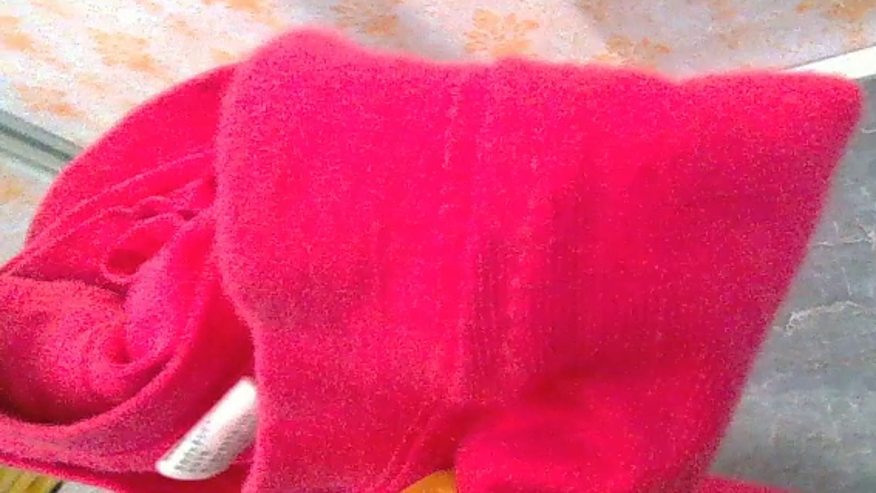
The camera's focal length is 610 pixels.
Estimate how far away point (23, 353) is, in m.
0.121
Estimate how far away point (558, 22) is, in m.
0.409
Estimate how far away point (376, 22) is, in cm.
42.6
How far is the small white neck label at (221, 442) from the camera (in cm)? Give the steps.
Real size ≈ 1.0 cm
Edge pixels: (199, 420), (235, 456)
Size in pixels = sqrt((235 - 199)^2 + (456 - 420)^2) = 51 px
Distance = focal length * real size / size in pixels = 610 * 1.0 / 51 = 12.0 cm
